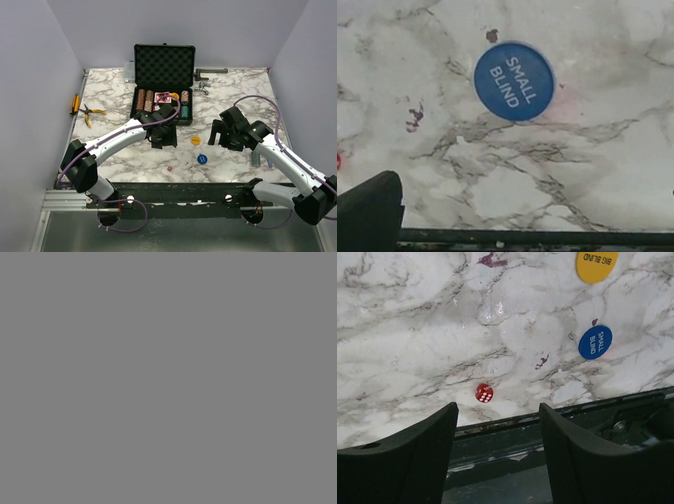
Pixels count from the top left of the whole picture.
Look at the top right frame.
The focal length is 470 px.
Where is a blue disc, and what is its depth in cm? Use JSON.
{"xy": [513, 81], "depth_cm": 28.0}
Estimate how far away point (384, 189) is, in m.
0.132
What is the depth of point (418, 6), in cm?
27.8
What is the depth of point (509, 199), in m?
0.323
